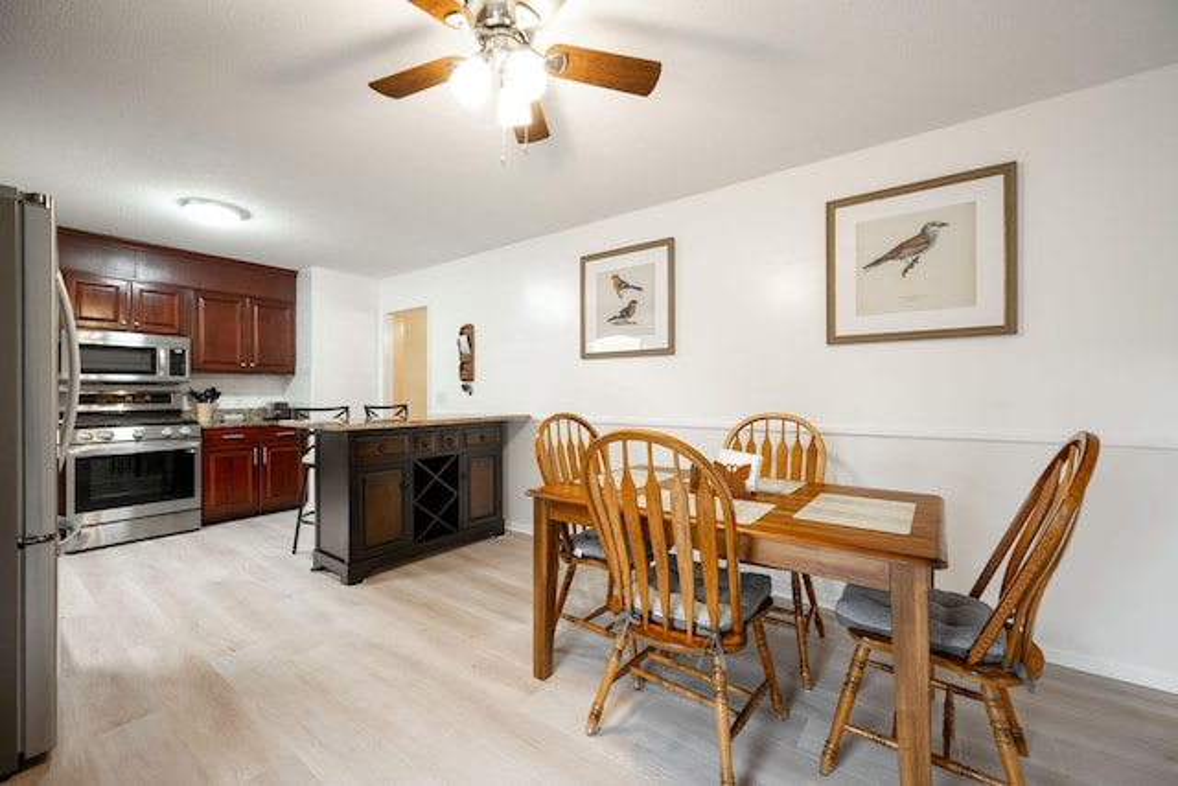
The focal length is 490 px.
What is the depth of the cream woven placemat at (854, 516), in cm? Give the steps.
Opposite edges: (803, 505), (914, 519)
True size ≈ 36.0 cm
Size in pixels = sqrt((914 - 803)^2 + (519 - 505)^2) = 112 px
Depth = focal length * true size / size in pixels = 490 * 36.0 / 112 = 157.5 cm
